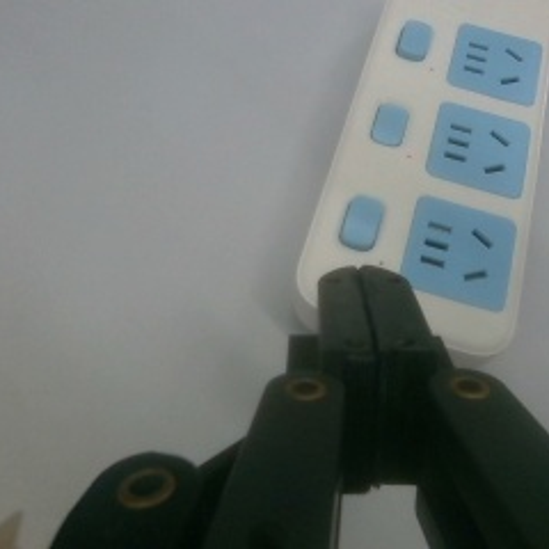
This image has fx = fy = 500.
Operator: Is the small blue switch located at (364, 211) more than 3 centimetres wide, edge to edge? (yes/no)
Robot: No
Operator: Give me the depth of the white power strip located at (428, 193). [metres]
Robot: 0.171 metres
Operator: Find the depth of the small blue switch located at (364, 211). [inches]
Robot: 6.5 inches
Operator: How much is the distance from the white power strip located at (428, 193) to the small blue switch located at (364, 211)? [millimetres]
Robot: 24 millimetres
